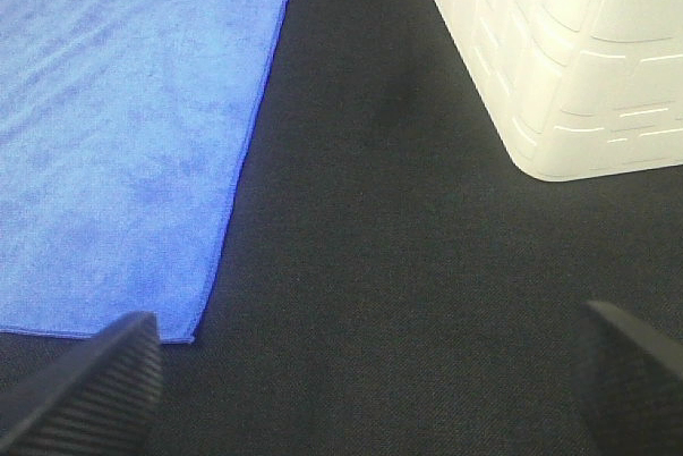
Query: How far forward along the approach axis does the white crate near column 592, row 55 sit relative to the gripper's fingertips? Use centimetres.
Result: That'd be 23.5 cm.
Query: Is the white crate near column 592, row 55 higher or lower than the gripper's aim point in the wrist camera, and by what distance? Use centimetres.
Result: It's 3.3 cm up.
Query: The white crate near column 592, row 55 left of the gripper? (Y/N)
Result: N
